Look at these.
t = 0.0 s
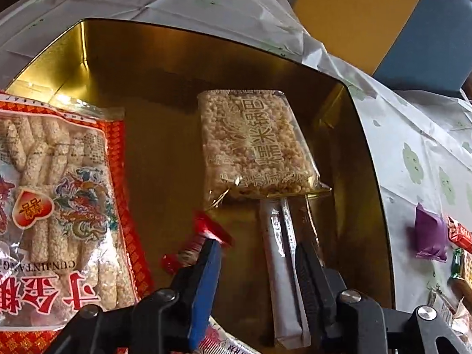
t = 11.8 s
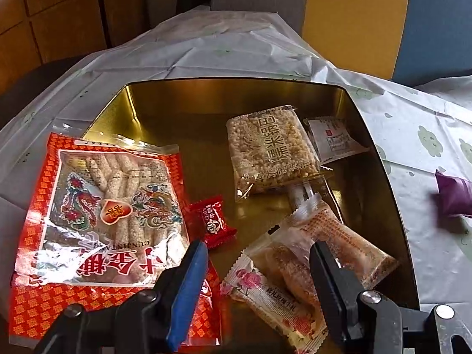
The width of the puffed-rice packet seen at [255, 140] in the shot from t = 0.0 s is 74 mm.
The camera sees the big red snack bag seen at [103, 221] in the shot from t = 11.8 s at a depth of 169 mm.
